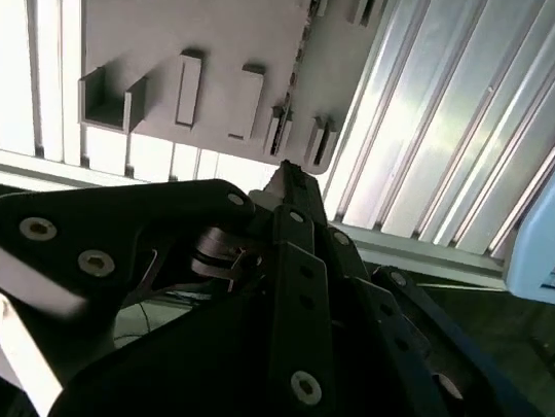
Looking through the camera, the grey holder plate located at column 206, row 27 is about 0.30 m away.
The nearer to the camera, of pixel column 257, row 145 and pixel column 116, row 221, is pixel column 116, row 221.
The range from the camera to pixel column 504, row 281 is 0.41 m.
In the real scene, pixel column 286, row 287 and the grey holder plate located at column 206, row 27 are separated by 0.26 m, point to point.
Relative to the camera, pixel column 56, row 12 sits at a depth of 0.30 m.
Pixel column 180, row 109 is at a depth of 0.32 m.
